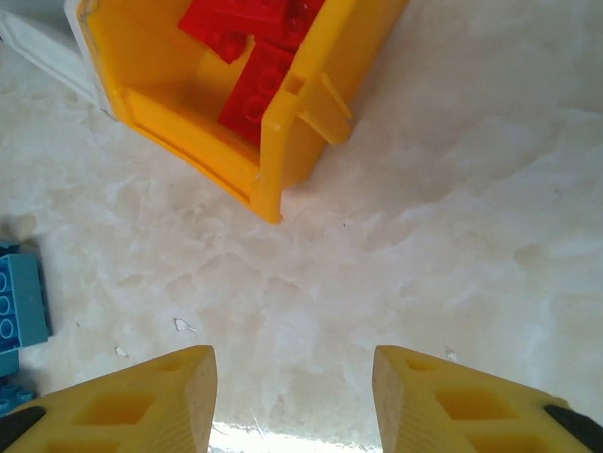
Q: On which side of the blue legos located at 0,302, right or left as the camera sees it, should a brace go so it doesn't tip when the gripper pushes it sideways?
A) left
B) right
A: A
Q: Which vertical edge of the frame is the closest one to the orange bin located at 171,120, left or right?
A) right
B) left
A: B
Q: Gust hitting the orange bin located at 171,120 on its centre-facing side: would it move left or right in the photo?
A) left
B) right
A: A
